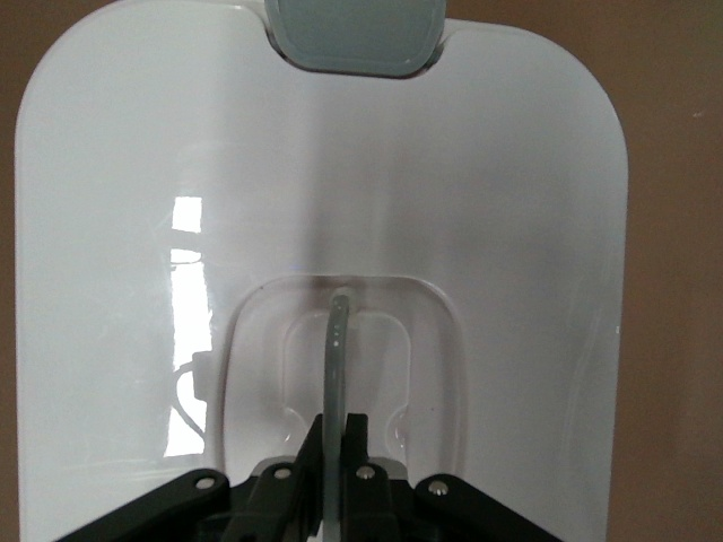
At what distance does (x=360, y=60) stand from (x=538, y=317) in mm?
145

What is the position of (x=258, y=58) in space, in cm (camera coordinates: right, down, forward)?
(-4.7, -9.5, 19.0)

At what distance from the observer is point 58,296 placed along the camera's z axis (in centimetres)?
18.1

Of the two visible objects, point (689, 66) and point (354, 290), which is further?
point (689, 66)

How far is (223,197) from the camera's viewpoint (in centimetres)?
19.5

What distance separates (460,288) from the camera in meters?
0.210

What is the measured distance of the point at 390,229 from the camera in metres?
0.205

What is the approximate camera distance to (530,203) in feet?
0.678

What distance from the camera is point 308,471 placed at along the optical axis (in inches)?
4.83

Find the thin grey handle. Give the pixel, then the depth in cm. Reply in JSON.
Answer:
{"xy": [337, 350], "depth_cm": 15.5}

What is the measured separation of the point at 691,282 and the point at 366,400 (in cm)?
36.8

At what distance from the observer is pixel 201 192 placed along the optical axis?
0.635 feet

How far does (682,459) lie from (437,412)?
0.351m

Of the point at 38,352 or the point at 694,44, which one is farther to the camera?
the point at 694,44

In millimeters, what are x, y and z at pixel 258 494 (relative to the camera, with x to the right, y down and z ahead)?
(-26, 53, 106)

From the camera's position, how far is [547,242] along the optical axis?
0.686ft

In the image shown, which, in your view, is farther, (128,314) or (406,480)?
(128,314)

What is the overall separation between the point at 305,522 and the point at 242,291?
108 mm
